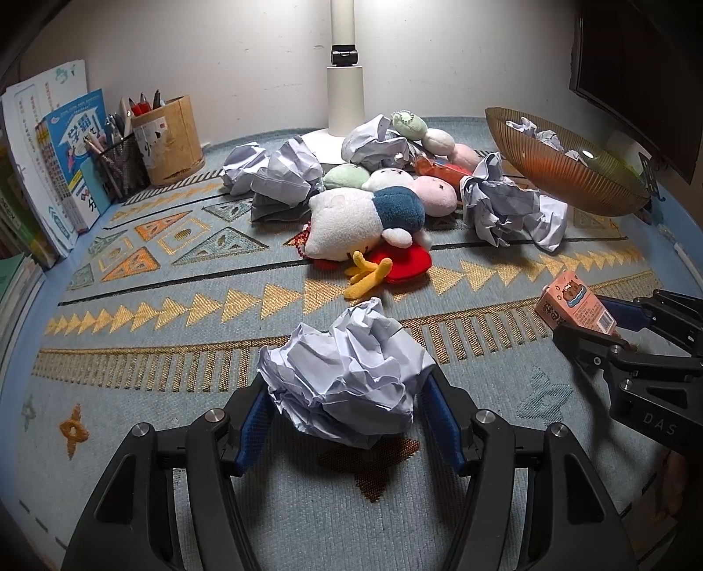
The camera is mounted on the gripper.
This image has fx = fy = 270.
How far into the scene is the spot at pixel 378,466, counting from the camera?
about 9.9 cm
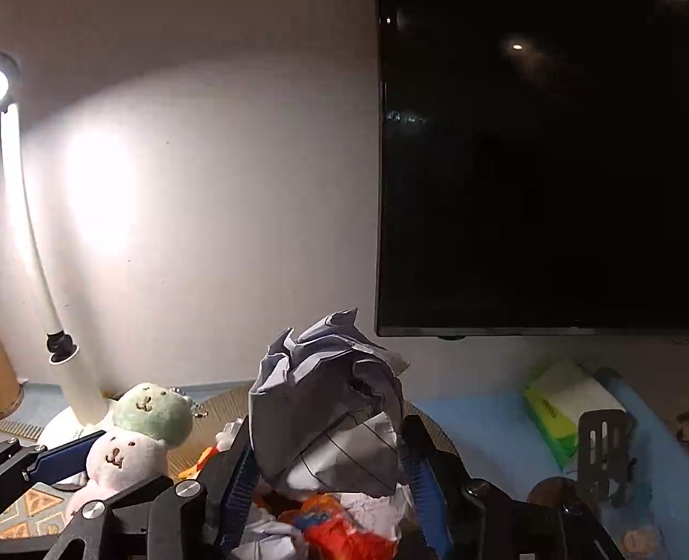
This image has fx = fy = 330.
How far into the scene is the spot at pixel 266,472, counting from the camera?
about 9.0 cm
